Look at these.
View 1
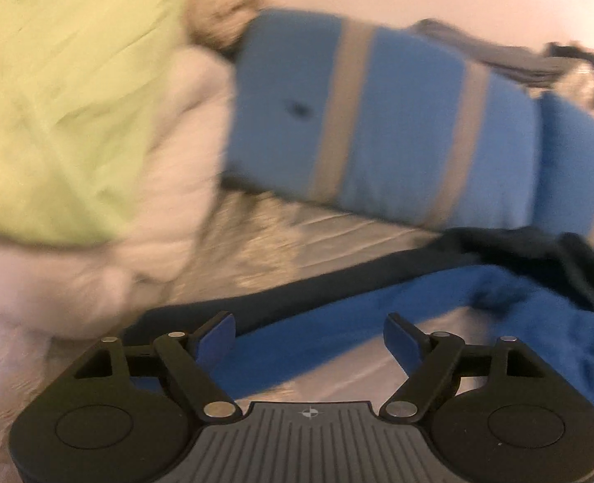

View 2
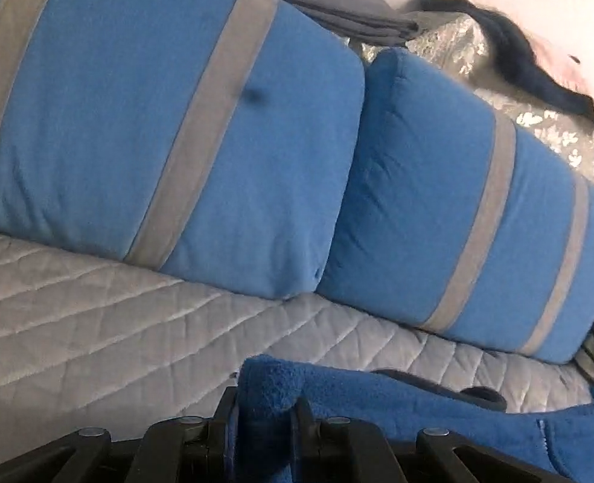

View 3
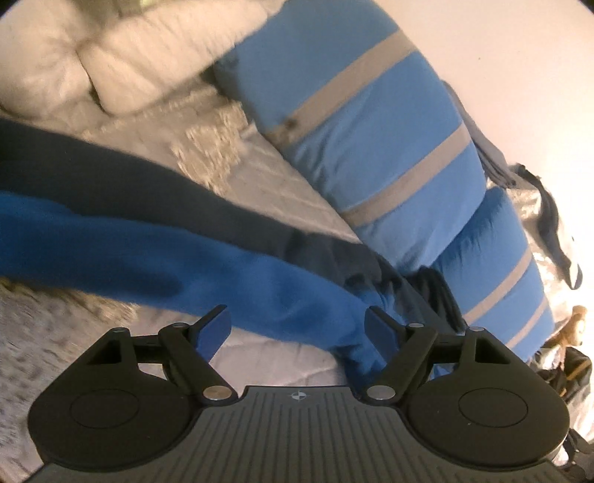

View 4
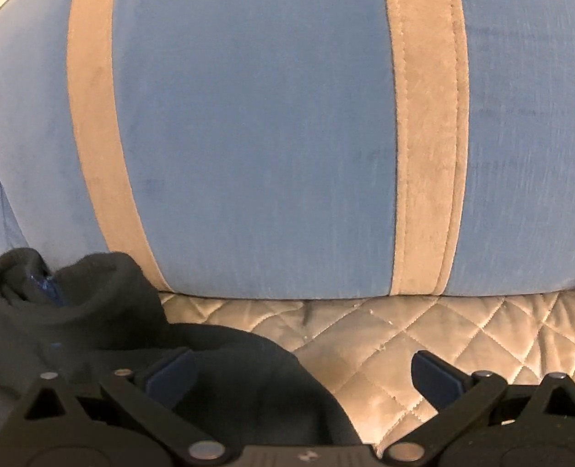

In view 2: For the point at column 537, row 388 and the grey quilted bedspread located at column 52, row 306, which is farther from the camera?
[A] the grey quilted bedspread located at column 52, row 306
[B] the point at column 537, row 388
B
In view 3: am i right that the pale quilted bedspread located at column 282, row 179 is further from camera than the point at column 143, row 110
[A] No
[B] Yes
B
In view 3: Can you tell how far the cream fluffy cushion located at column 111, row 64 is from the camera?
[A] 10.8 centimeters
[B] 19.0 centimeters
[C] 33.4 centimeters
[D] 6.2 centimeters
B
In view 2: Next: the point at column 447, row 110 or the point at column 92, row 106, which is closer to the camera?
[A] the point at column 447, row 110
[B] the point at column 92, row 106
B
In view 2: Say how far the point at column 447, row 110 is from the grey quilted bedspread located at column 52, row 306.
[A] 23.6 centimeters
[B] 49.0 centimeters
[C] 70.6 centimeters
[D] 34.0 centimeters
B
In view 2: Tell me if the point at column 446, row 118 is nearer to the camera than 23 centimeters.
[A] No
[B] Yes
A
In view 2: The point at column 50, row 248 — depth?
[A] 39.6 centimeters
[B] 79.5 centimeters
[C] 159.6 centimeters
A
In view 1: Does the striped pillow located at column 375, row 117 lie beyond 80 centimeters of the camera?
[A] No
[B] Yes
A
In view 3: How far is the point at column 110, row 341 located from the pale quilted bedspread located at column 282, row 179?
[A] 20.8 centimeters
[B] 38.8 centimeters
B
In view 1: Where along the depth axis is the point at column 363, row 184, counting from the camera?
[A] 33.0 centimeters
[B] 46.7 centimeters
B
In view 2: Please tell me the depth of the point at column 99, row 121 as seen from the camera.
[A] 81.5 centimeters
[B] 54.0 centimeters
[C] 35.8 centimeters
C
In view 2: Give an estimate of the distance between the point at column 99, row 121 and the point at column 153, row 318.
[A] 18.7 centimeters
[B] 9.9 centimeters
A
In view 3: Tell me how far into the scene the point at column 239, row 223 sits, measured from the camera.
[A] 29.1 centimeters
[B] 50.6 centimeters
A
